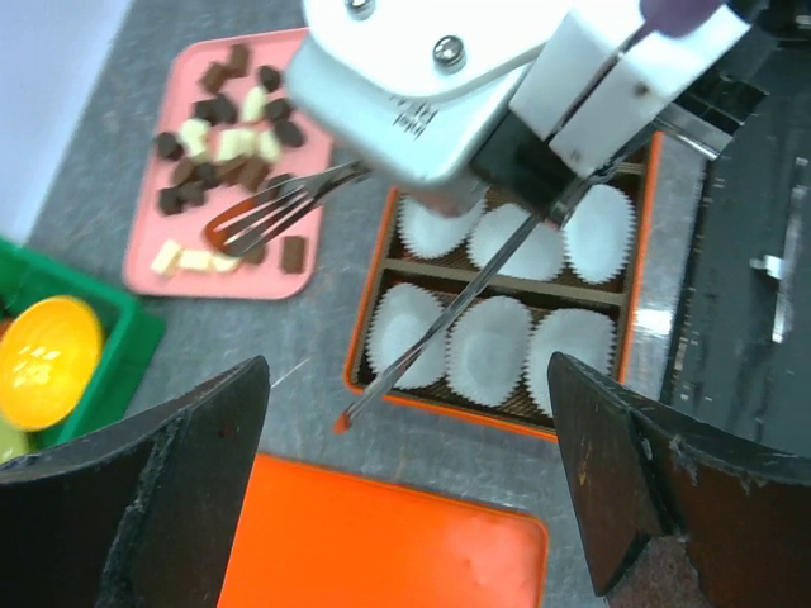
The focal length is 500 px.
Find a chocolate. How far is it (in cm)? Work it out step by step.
Pixel: (285, 129)
Opposite edges: (277, 121), (301, 146)
Span in pixels = √((301 − 277)² + (146 − 121)²) = 35 px
Actual span ≈ 3.7 cm
Depth = focal length × actual span / span in pixels = 500 × 3.7 / 35 = 52.9 cm
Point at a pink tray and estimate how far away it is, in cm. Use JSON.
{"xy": [262, 281], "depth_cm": 48.6}
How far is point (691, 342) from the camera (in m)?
0.378
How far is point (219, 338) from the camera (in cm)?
48.5
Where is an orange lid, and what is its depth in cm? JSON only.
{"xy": [325, 537], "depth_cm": 41.3}
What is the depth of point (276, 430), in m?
0.448
